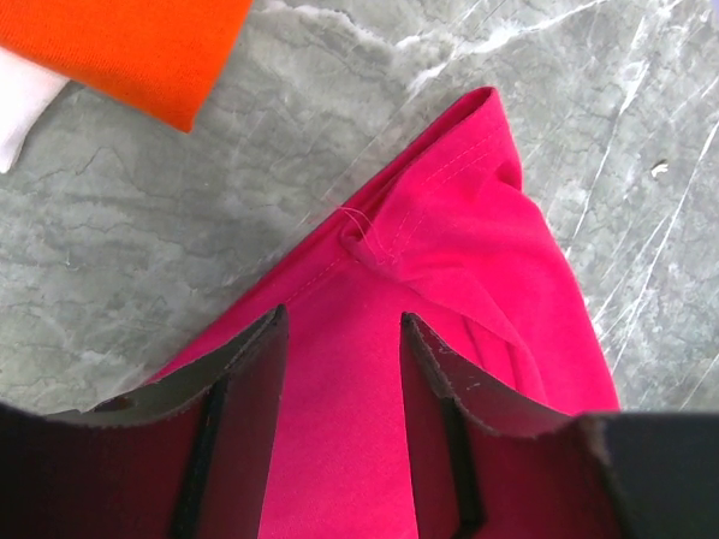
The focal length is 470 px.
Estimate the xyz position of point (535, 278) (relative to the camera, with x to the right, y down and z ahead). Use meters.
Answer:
(0.090, 0.005, 0.240)

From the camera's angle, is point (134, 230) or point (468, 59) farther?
point (468, 59)

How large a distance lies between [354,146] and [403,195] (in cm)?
2.7

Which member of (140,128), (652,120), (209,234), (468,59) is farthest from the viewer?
(652,120)

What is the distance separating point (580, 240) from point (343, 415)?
0.170 m

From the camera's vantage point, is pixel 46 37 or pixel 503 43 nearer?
pixel 46 37

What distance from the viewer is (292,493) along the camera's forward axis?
0.213 m

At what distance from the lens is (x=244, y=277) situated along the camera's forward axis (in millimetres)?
176

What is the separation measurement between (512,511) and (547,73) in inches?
8.77

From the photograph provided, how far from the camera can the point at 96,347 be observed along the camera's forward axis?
15.7 cm

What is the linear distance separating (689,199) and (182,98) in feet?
1.107

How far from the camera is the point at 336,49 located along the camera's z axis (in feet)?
0.553

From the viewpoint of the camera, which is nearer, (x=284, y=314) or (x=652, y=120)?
(x=284, y=314)

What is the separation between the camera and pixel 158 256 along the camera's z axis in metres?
0.159

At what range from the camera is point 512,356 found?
9.40 inches

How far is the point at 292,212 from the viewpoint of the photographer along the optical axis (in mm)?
178

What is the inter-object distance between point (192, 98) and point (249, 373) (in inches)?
3.07

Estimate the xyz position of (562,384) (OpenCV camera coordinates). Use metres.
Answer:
(0.123, 0.070, 0.285)

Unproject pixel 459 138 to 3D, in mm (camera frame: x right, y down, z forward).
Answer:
(40, -53, 188)

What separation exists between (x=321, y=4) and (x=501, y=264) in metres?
0.137

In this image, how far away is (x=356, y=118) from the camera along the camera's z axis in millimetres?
180

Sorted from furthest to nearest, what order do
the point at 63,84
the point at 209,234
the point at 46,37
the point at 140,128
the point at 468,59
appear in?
1. the point at 468,59
2. the point at 209,234
3. the point at 140,128
4. the point at 63,84
5. the point at 46,37

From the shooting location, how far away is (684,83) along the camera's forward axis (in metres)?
0.280
